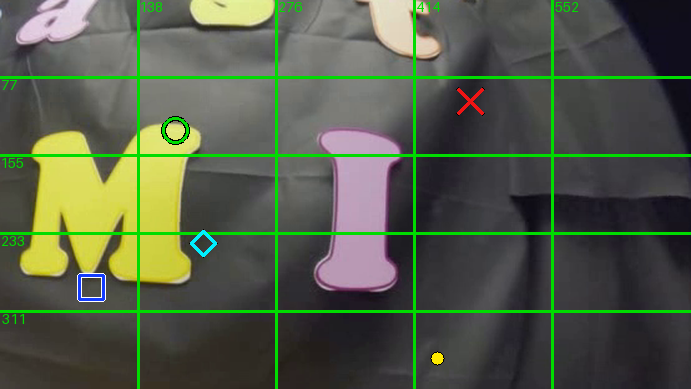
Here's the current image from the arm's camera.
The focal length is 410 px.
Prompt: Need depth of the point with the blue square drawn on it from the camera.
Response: ~56.3 cm

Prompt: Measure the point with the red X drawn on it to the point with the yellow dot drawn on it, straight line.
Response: ~67.5 cm

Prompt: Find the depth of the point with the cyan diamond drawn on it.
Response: ~62.6 cm

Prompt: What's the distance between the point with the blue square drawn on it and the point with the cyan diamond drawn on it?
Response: ~22.4 cm

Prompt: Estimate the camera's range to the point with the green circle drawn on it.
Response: ~68.3 cm

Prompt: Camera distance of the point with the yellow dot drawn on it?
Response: ~71.2 cm

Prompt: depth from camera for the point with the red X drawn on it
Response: ~93.7 cm

